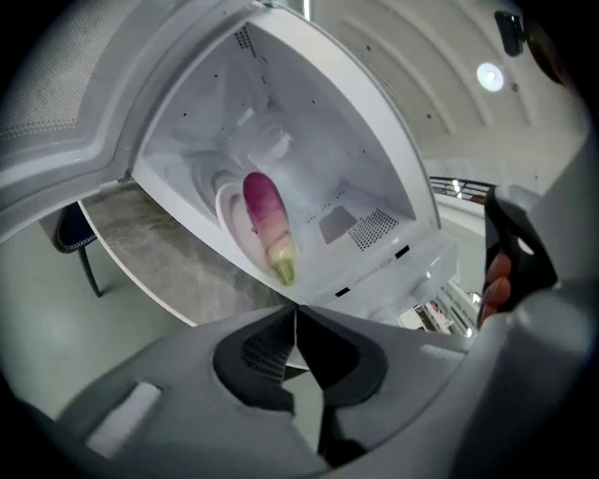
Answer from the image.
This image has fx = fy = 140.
depth of pixel column 264, row 274
A: 0.084 metres
B: 0.041 metres
C: 0.168 metres
D: 0.339 metres
C: 0.168 metres
Pixel column 204, row 141 is how far from the camera?
A: 0.068 metres
B: 0.117 metres
C: 0.204 metres
C: 0.204 metres
Find the depth of pixel column 357, row 192.
A: 0.203 metres
B: 0.297 metres
B: 0.297 metres
Along the viewing direction, how far away is pixel column 385, row 317?
A: 0.195 metres
B: 0.133 metres
A: 0.195 metres
Determine the distance from pixel column 204, row 141 to pixel column 177, row 258.
A: 0.220 metres
B: 0.110 metres
C: 0.055 metres
D: 0.438 metres
A: 0.220 metres
